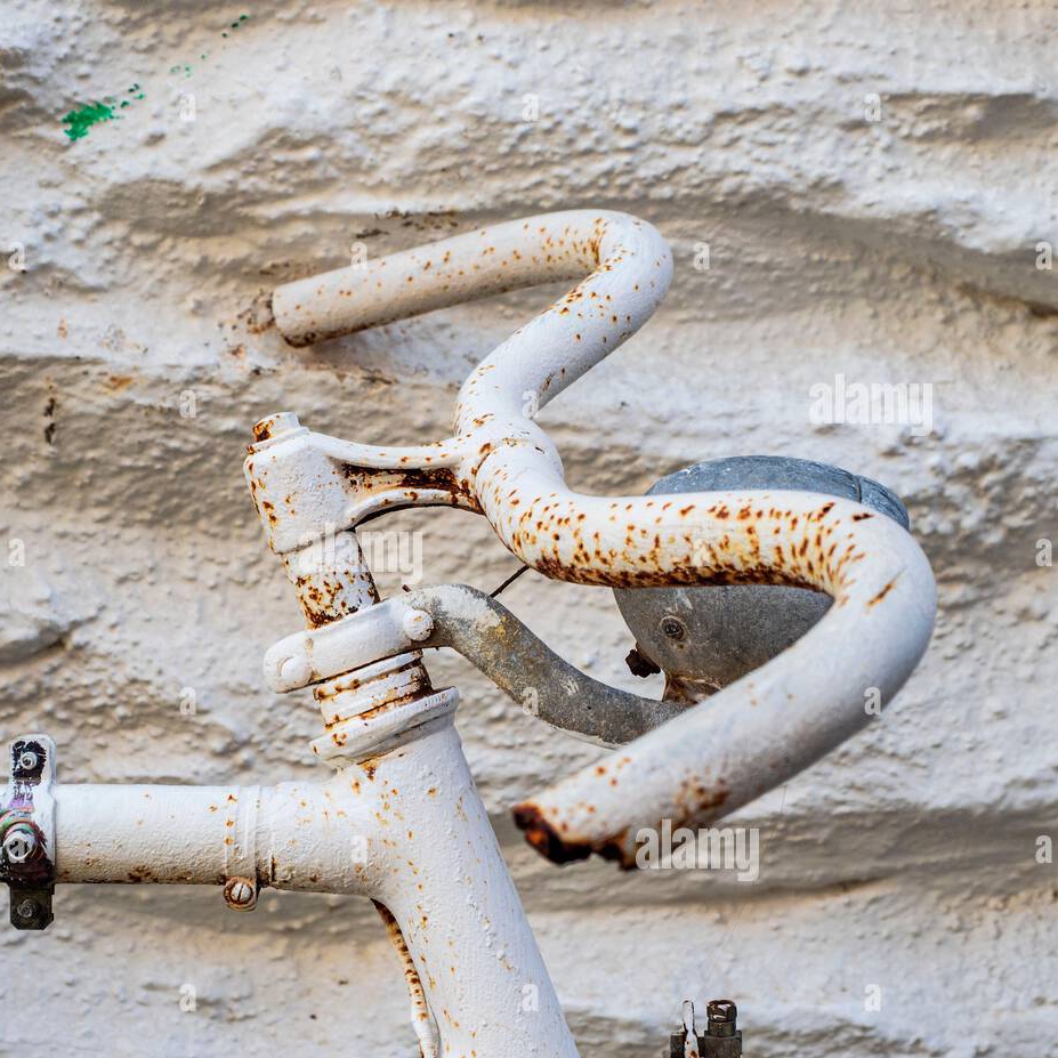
closest between the bolt at [721, 1031] and the bicycle handlebar at [643, 527]: bicycle handlebar
depth of the metal clamp on tube at [29, 833] (centimeters): 63.0
